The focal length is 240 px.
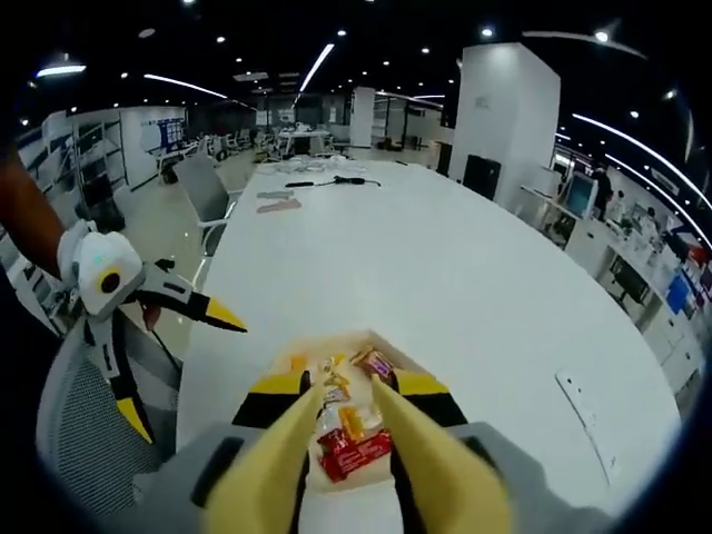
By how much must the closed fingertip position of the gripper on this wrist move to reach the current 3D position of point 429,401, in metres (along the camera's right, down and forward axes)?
(0.019, -0.004, -0.050)

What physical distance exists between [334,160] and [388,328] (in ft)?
4.036

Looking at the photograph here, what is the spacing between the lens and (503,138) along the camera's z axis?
1.949 meters

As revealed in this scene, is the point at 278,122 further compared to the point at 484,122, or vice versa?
the point at 278,122

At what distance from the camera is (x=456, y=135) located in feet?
8.601

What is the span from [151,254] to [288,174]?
6.944 feet

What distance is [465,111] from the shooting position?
234.6 centimetres

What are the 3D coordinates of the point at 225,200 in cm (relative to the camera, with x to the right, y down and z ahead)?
(-82.9, -45.1, 132.5)

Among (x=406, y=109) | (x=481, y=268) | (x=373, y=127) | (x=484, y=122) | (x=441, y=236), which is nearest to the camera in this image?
(x=481, y=268)

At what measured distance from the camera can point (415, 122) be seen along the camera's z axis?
5402mm

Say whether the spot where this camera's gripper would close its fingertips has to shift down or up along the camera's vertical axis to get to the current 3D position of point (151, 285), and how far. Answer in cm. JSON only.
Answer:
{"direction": "up", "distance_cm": 3.9}

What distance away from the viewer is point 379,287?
43.8 centimetres

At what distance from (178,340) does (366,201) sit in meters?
1.473

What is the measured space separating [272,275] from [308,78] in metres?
6.781

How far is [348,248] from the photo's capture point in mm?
544

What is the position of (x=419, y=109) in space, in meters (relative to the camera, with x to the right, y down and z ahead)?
(1.877, -4.451, 5.212)

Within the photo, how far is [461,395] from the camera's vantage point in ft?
0.856

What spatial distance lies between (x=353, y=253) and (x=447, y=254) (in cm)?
23.9

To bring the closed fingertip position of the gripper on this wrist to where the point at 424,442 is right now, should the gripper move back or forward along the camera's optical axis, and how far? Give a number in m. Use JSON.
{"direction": "back", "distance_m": 0.076}

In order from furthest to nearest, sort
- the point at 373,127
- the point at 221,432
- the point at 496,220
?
1. the point at 373,127
2. the point at 496,220
3. the point at 221,432

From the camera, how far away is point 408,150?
557.5 cm

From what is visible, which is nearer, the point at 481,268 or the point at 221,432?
the point at 221,432

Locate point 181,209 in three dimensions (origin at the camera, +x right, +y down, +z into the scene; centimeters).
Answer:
(-267.1, -94.3, 288.4)

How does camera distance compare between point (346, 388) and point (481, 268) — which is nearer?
point (346, 388)

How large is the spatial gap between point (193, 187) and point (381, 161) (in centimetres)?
125.3

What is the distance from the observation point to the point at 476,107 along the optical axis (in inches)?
84.56

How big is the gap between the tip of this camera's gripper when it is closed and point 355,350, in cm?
18.2
